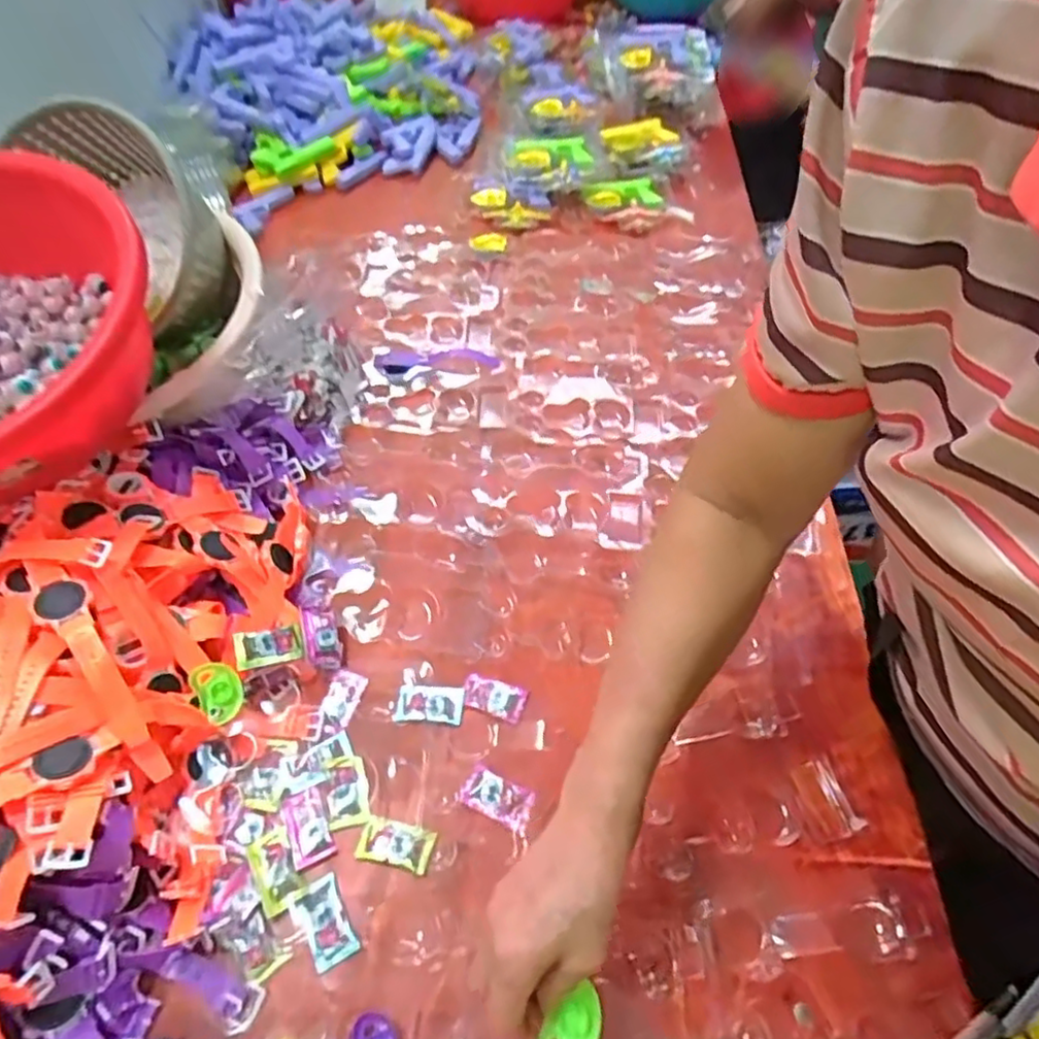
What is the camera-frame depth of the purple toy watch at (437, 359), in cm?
77.5
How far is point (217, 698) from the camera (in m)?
0.509
